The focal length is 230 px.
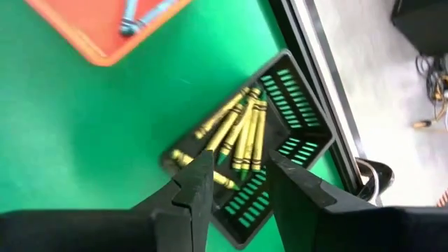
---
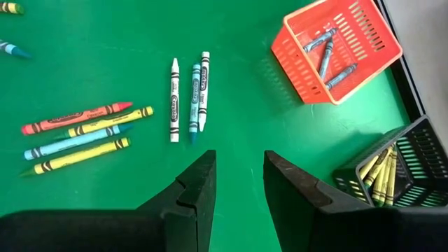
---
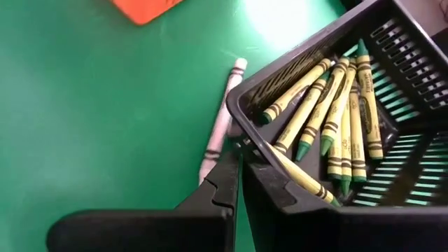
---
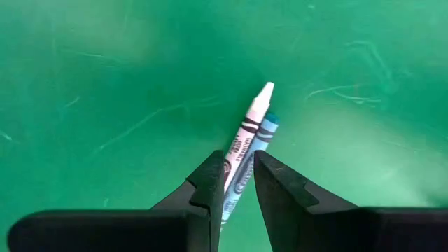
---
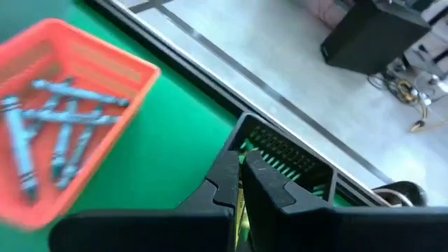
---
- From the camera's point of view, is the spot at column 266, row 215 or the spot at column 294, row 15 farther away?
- The spot at column 294, row 15
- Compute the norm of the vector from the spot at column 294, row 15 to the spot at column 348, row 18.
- 64 cm
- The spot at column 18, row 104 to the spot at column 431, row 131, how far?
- 281 cm
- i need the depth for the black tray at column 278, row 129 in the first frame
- 27 cm
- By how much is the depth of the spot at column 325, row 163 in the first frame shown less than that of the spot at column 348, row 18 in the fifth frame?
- 159 cm
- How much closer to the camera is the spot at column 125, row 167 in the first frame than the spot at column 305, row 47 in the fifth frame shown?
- 194 cm
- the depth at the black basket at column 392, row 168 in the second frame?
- 32 cm
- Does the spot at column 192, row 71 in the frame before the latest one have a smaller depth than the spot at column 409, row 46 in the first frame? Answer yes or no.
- Yes
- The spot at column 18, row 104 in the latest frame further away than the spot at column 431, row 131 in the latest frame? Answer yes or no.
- No
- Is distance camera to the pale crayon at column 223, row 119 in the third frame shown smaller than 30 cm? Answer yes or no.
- Yes
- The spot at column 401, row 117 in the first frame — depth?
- 189 cm
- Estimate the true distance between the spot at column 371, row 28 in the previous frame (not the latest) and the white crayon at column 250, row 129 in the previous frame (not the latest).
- 8 cm
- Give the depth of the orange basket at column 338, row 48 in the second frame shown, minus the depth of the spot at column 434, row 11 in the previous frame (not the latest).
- 23 cm
